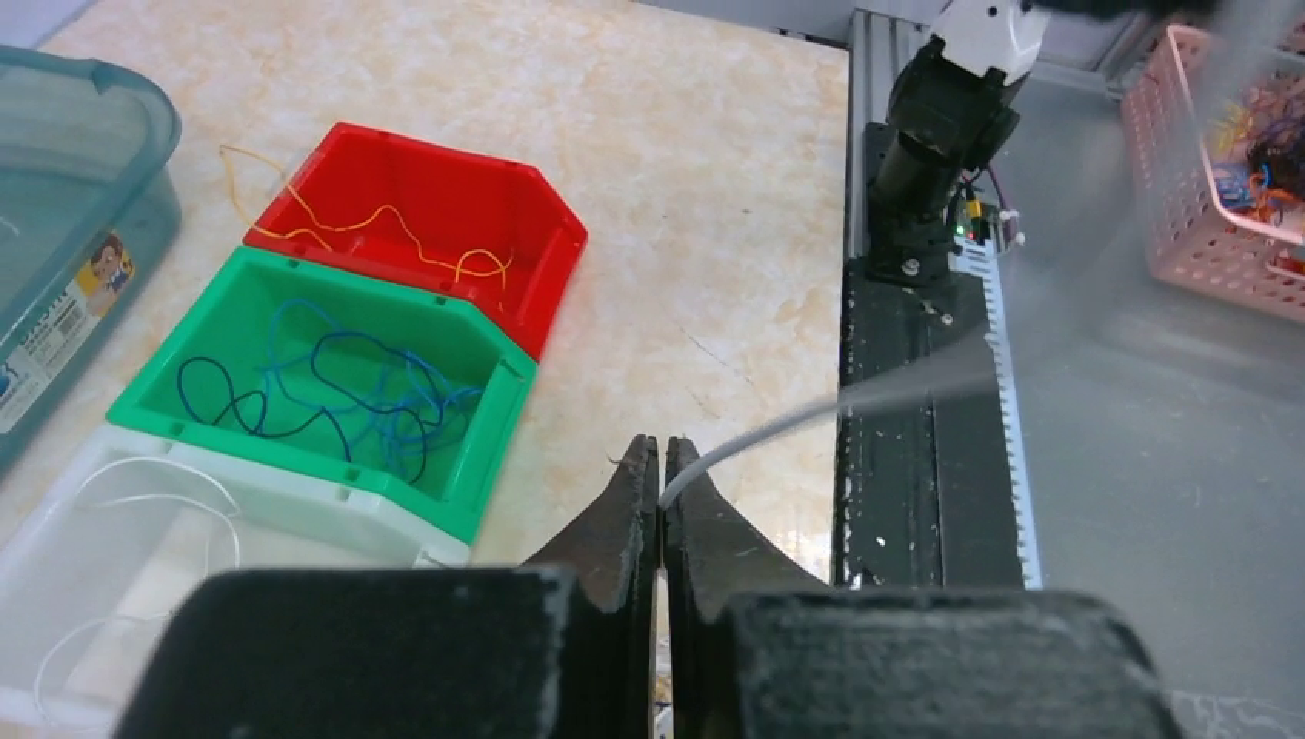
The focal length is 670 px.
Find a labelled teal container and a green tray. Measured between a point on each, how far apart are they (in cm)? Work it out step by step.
Labelled teal container: at (88, 116), depth ≈ 45.7 cm
Green tray: at (433, 324), depth ≈ 38.6 cm
Difference across the image ≈ 30.5 cm
Depth difference = 45.7 − 38.6 = 7.1 cm
Straight-line distance = √(difference across the image² + depth difference²) = √(30.5² + 7.1²) = 31.3 cm
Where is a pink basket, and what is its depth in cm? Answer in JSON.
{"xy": [1211, 250], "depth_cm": 53.2}
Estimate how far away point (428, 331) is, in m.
0.39
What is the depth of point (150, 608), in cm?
34.4
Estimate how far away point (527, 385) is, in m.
0.41
